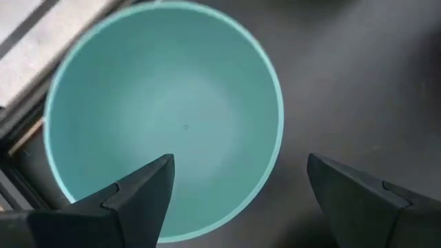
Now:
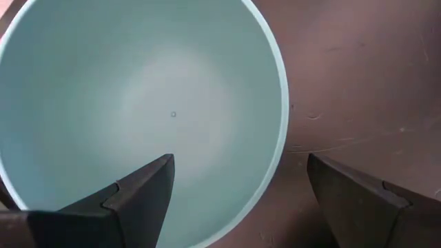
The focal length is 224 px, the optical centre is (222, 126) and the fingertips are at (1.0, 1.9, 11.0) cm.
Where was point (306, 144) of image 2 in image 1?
[298, 155]
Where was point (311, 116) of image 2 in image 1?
[303, 133]
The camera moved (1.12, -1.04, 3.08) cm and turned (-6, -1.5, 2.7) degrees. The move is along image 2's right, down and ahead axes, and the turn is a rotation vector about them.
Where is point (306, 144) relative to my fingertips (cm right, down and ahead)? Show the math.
Same point in image 1: (298, 155)
Lens distortion: small
With the camera's turn undone = (298, 155) rotated by (6, 1.5, -2.7) degrees = (305, 128)
Parallax in y = 128 − 144 = -16 px
Pixels from centre = 128 − 126 = 2 px
Depth = (focal length × move down − pixels from centre × move ahead) / parallax = (224 × (-1.04) − 2 × 3.08) / (-16) = (-232.96 − 6.16) / (-16) = -239.12 / (-16) = 14.9 cm
Right of the camera = (x − centre x) × depth / focal length = (306 − 222) × 14.9 / 224 = 5.6 cm
Down from the camera = (y − centre y) × depth / focal length = (144 − 126) × 14.9 / 224 = 1.2 cm
From the fingertips = (right, down, depth) − fingertips = (5.6, 1.2, 14.9) − (1.0, 1.9, 11.0) = (4.6, -0.7, 3.9) cm
Would closing now pinch that exact spot? no
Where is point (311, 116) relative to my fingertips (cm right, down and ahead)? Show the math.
Same point in image 1: (303, 133)
Lens distortion: small
With the camera's turn undone = (303, 133) rotated by (6, 1.5, -2.7) degrees = (310, 105)
Parallax in y = 105 − 116 = -11 px
Pixels from centre = 105 − 126 = -21 px
Depth = (focal length × move down − pixels from centre × move ahead) / parallax = (224 × (-1.04) − (-21) × 3.08) / (-11) = (-232.96 − (-64.68)) / (-11) = -168.28 / (-11) = 15.3 cm
Right of the camera = (x − centre x) × depth / focal length = (311 − 222) × 15.3 / 224 = 6.1 cm
Down from the camera = (y − centre y) × depth / focal length = (116 − 126) × 15.3 / 224 = -0.7 cm
From the fingertips = (right, down, depth) − fingertips = (6.1, -0.7, 15.3) − (1.0, 1.9, 11.0) = (5.1, -2.6, 4.3) cm
Would closing now pinch that exact spot? no
